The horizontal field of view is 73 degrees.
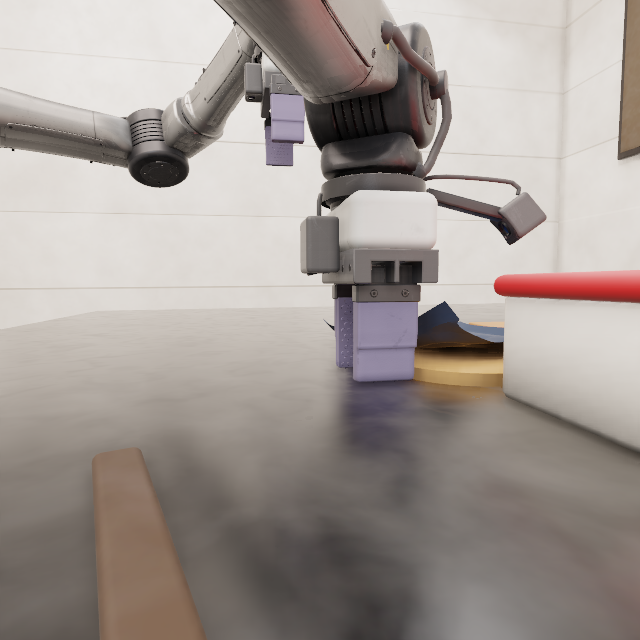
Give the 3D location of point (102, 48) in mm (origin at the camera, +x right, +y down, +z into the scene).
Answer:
(-848, -1058, 1684)

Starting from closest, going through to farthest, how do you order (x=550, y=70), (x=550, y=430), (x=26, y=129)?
(x=550, y=430)
(x=26, y=129)
(x=550, y=70)

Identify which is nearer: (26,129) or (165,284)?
(26,129)

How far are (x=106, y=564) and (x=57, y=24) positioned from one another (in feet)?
7.143

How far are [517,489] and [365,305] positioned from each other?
14.8 cm

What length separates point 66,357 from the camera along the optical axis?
0.379 m

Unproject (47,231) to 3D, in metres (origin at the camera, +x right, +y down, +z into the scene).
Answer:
(-1.073, -0.348, 1.702)

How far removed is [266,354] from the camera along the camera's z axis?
0.386 m

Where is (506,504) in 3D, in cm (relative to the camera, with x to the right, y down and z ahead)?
(5.3, 5.2, 12.3)

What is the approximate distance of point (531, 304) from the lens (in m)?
0.209

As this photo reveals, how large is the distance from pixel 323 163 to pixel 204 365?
0.174 meters

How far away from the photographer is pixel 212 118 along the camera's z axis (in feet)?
2.180

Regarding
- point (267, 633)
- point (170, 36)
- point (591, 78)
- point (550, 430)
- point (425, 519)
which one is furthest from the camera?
point (591, 78)

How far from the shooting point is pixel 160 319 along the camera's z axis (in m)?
0.780

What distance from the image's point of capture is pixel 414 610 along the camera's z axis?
84mm

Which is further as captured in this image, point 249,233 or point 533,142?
point 533,142

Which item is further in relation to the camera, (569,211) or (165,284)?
(569,211)

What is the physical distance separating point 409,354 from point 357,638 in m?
0.206

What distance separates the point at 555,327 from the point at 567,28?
2.519 metres

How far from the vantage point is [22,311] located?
1.709 metres

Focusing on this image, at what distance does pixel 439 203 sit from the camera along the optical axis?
0.290 m

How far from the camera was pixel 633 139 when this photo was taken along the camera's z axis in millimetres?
1675

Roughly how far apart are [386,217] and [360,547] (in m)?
0.184
